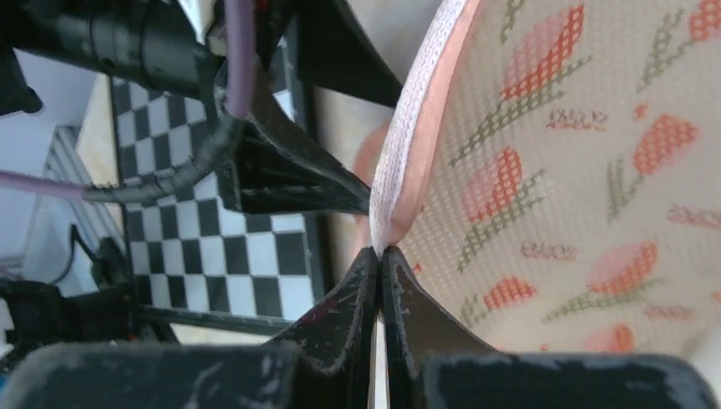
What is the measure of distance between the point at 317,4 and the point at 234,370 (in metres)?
0.260

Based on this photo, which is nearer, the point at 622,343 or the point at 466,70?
the point at 466,70

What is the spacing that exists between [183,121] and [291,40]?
0.677 ft

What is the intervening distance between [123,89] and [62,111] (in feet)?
0.767

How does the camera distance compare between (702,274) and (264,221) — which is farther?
(264,221)

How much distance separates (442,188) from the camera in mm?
166

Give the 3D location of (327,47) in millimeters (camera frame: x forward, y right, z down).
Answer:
(285, -20, -96)

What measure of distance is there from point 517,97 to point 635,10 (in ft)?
0.152

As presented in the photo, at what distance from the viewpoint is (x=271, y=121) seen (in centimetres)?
20.3

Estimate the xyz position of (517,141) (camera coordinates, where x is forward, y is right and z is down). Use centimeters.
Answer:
(16.1, 5.6, -2.2)

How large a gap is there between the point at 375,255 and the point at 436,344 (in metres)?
0.057

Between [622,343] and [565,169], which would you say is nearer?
[565,169]

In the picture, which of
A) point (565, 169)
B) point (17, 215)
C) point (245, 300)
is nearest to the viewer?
point (565, 169)

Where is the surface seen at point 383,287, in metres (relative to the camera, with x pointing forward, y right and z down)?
(0.110, 0.006, 0.019)

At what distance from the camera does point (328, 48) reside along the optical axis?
0.285m

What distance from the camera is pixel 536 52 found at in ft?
0.479

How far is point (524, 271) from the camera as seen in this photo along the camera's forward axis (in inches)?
7.17

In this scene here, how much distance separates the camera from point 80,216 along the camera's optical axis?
26.46 inches

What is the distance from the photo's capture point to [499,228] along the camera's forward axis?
173 millimetres

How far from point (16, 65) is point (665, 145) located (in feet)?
0.953

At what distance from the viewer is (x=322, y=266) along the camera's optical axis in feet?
1.163

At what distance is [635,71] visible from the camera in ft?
0.509

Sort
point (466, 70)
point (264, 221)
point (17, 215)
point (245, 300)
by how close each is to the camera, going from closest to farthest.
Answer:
point (466, 70) < point (264, 221) < point (245, 300) < point (17, 215)
